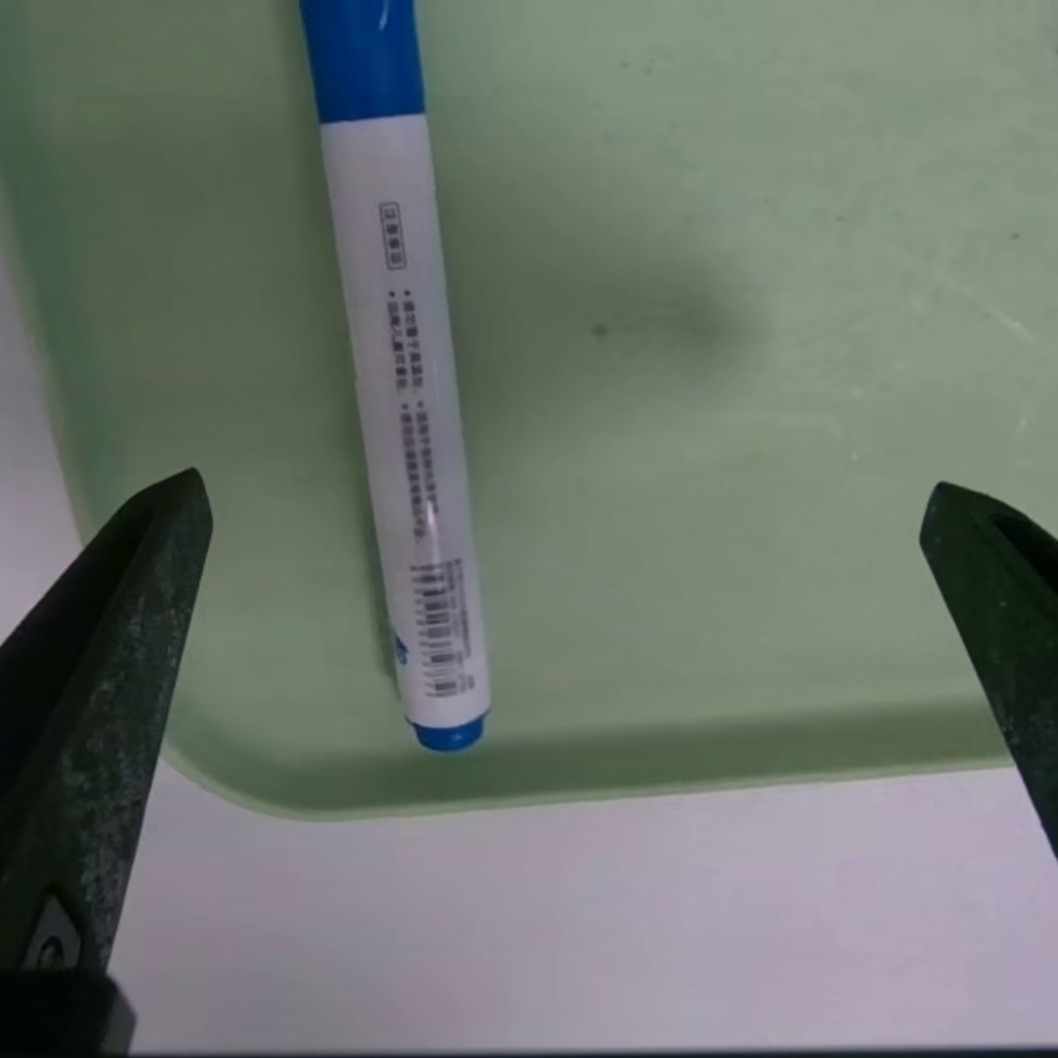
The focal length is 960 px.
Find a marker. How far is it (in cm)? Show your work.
Position in the image: (408, 402)
Endpoints: (356, 379), (455, 365)
Size in the image = sqrt((455 - 356)**2 + (379 - 365)**2) = 100 px
Physical size ~ 1.5 cm
Distance from the camera = focal length * physical size / size in the image = 960 * 1.5 / 100 = 14.4 cm
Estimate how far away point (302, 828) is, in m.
0.201
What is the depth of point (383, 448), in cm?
15.2
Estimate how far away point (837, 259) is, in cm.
15.6
